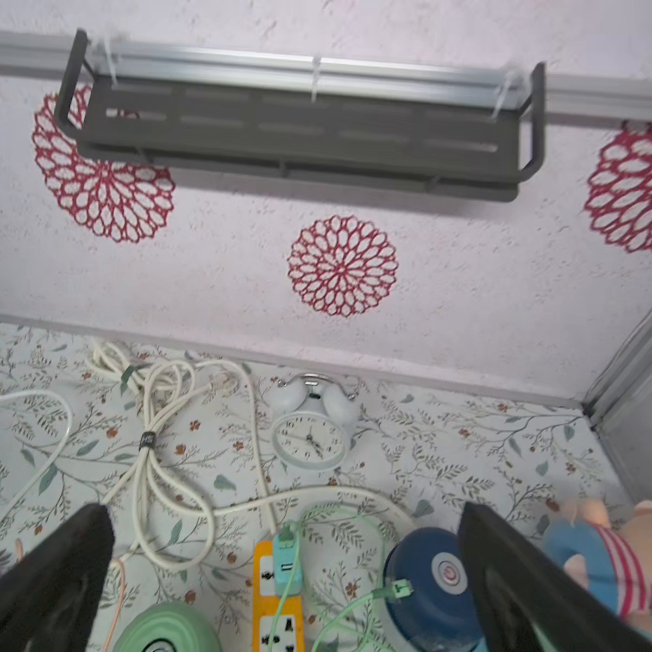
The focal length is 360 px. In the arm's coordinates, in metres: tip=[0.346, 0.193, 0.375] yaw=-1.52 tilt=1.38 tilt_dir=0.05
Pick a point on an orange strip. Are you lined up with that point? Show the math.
Orange strip: at (275, 626)
Going straight down, the gripper lands: below the picture
Gap right in the picture ≈ -0.015 m
Gap up in the picture ≈ 0.066 m
Picture right, in the arm's axes = (cos(yaw), sin(yaw)) = (cos(-1.52), sin(-1.52)) = (0.051, -0.999)
Picture up, in the arm's axes = (-sin(yaw), cos(yaw)) = (0.999, 0.051)
Move = gap right × picture right + gap up × picture up = -0.015 × (0.051, -0.999) + 0.066 × (0.999, 0.051) = (0.065, 0.018) m
Target = tip + move = (0.346, 0.193) + (0.065, 0.018) = (0.411, 0.211) m
Distance to move = √(0.065² + 0.018²) = 0.067 m
Lined up (within 0.02 m)? 0.067 ≥ 0.02, so no
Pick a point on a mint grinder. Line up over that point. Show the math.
Mint grinder: at (164, 626)
Going straight down, the gripper lands: below the picture
Gap right in the picture ≈ -0.099 m
Gap up in the picture ≈ 0.044 m
Picture right, in the arm's axes = (cos(yaw), sin(yaw)) = (cos(-1.52), sin(-1.52)) = (0.051, -0.999)
Picture up, in the arm's axes = (-sin(yaw), cos(yaw)) = (0.999, 0.051)
Move = gap right × picture right + gap up × picture up = -0.099 × (0.051, -0.999) + 0.044 × (0.999, 0.051) = (0.039, 0.101) m
Target = tip + move = (0.346, 0.193) + (0.039, 0.101) = (0.385, 0.294) m
Distance to move = √(0.039² + 0.101²) = 0.108 m
Lined up before moving (within 0.02 m)? 0.108 ≥ 0.02, so no
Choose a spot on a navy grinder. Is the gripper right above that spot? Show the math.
Navy grinder: at (427, 582)
Going straight down, the gripper lands: below the picture
Gap right in the picture ≈ 0.117 m
Gap up in the picture ≈ 0.074 m
Picture right, in the arm's axes = (cos(yaw), sin(yaw)) = (cos(-1.52), sin(-1.52)) = (0.051, -0.999)
Picture up, in the arm's axes = (-sin(yaw), cos(yaw)) = (0.999, 0.051)
Move = gap right × picture right + gap up × picture up = 0.117 × (0.051, -0.999) + 0.074 × (0.999, 0.051) = (0.080, -0.113) m
Target = tip + move = (0.346, 0.193) + (0.080, -0.113) = (0.426, 0.080) m
Distance to move = √(0.080² + (-0.113)²) = 0.138 m
Lined up (within 0.02 m)? 0.138 ≥ 0.02, so no
